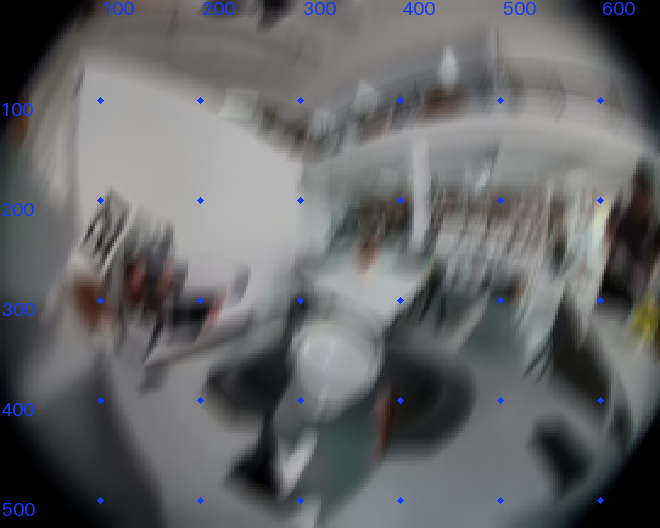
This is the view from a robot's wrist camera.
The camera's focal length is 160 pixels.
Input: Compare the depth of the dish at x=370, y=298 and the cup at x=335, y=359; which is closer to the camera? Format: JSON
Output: {"value": "cup"}
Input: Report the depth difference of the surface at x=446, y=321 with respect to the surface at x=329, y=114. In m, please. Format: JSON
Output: {"value_m": -2.3}
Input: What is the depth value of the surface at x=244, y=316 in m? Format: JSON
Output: {"value_m": 1.6}
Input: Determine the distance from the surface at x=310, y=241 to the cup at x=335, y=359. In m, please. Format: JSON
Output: {"value_m": 5.2}
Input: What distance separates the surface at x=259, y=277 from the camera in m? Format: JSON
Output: {"value_m": 1.6}
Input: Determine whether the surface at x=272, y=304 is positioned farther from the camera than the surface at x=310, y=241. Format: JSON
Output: {"value": false}
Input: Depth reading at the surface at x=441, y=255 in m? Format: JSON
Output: {"value_m": 2.5}
